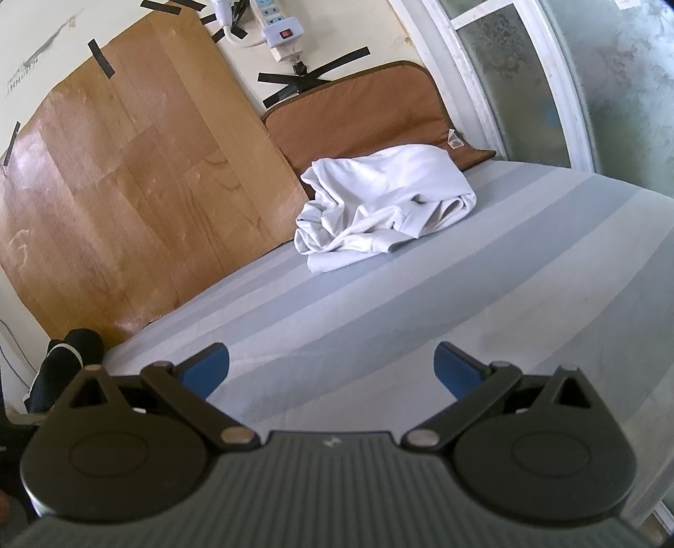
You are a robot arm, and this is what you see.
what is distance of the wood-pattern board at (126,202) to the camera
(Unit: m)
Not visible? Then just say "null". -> It's roughly 0.406 m from the lens.
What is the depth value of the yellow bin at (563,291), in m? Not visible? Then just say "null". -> null
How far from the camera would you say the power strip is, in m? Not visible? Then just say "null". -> Around 0.360 m.
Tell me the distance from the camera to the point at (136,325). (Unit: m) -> Around 0.462 m.
